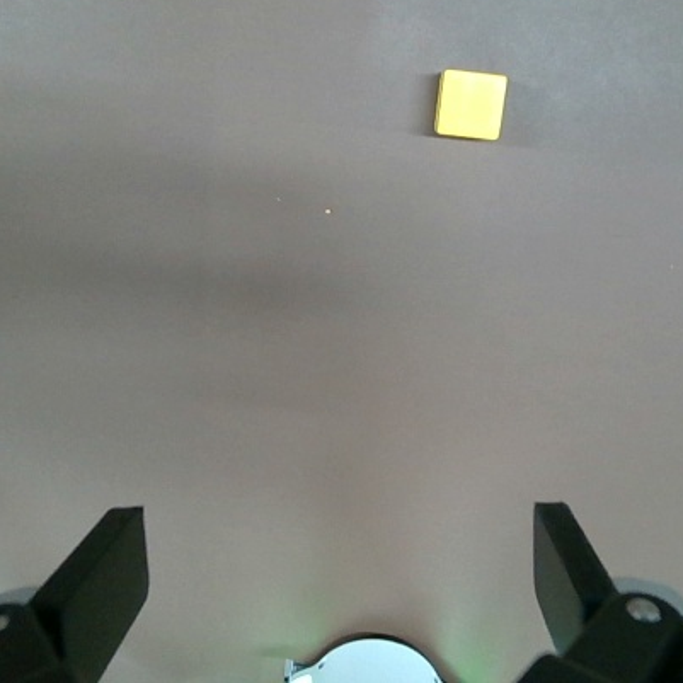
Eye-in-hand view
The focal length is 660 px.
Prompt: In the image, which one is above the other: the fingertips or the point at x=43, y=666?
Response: the fingertips

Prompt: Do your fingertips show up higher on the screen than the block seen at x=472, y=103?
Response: no

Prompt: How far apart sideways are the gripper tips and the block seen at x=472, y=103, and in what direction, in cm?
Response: right 8.3 cm

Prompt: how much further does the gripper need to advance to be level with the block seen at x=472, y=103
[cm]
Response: approximately 37.0 cm

